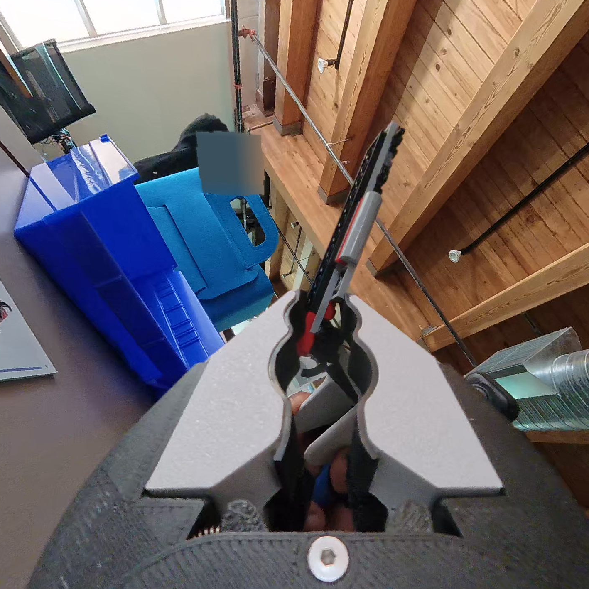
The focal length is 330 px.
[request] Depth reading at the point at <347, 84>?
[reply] 3.40 m
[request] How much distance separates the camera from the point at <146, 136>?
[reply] 4.79 m
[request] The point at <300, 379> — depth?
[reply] 2.00 m
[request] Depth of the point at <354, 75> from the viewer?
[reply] 3.27 m
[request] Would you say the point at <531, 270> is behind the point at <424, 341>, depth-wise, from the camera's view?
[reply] No
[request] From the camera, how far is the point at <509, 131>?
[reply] 2.43 m
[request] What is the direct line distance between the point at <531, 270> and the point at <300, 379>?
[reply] 2.15 m
